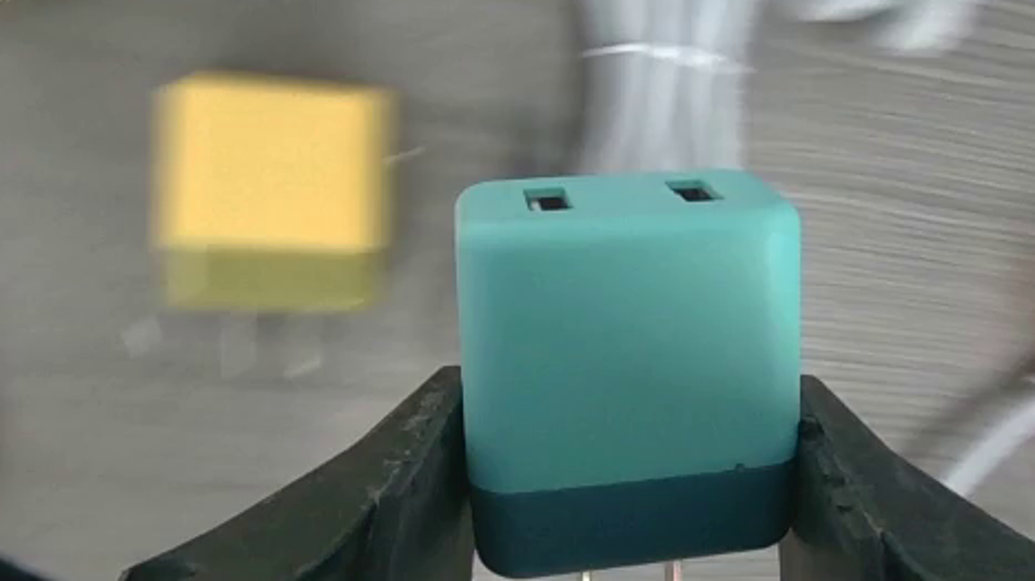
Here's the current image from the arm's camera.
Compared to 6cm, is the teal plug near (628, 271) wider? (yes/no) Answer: No.
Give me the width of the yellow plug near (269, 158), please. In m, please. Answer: 0.042m.
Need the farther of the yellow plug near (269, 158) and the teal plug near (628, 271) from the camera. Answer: The yellow plug.
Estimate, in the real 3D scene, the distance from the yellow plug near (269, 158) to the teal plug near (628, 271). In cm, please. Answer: 10.7cm.
